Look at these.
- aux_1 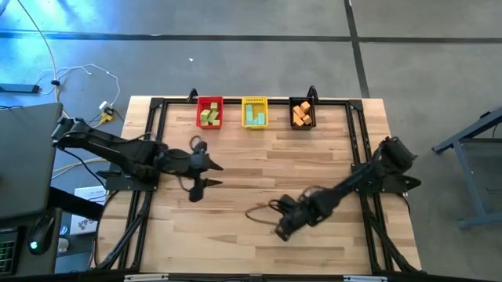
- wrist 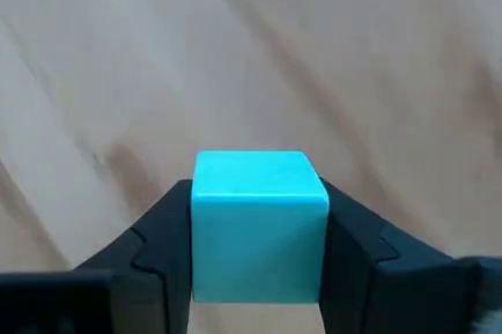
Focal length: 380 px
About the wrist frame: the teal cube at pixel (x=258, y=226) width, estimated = 29 mm
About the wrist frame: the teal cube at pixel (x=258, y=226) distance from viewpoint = 80 mm
